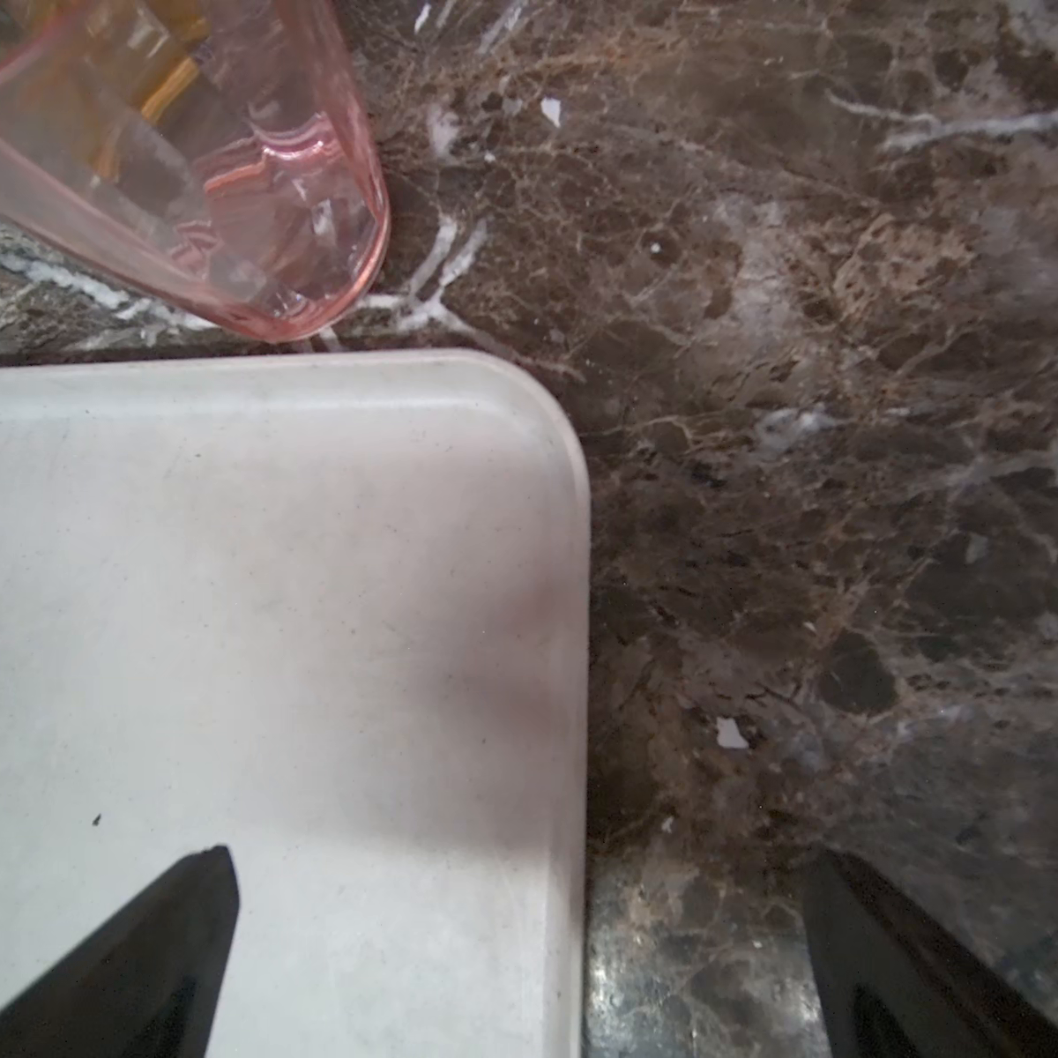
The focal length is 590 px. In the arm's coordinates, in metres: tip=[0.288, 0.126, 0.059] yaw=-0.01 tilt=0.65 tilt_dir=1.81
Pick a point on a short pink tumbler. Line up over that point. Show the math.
Short pink tumbler: at (161, 130)
Going straight down, the gripper lands at: (551, 815)
Gap right in the image ≈ -0.052 m
Gap up in the image ≈ 0.108 m
Image right, in the arm's axes = (cos(yaw), sin(yaw)) = (cos(-0.01), sin(-0.01)) = (1.000, -0.010)
Image up, in the arm's axes = (-sin(yaw), cos(yaw)) = (0.010, 1.000)
Move = gap right × image right + gap up × image up = -0.052 × (1.000, -0.010) + 0.108 × (0.010, 1.000) = (-0.051, 0.109) m
Goal = tip + move = (0.288, 0.126) + (-0.051, 0.109) = (0.237, 0.235) m
Distance to move = √((-0.051)² + 0.109²) = 0.120 m
Lined up before the move (within 0.02 m)? 0.120 ≥ 0.02, so no
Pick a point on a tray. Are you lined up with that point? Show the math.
Tray: at (126, 614)
Going straight down, the gripper lands at: (551, 815)
Gap right in the image ≈ -0.118 m
Gap up in the image ≈ 0.043 m
Image right, in the arm's axes = (cos(yaw), sin(yaw)) = (cos(-0.01), sin(-0.01)) = (1.000, -0.010)
Image up, in the arm's axes = (-sin(yaw), cos(yaw)) = (0.010, 1.000)
Move = gap right × image right + gap up × image up = -0.118 × (1.000, -0.010) + 0.043 × (0.010, 1.000) = (-0.118, 0.044) m
Goal = tip + move = (0.288, 0.126) + (-0.118, 0.044) = (0.170, 0.170) m
Distance to move = √((-0.118)² + 0.044²) = 0.126 m
Lined up (within 0.02 m)? 0.126 ≥ 0.02, so no
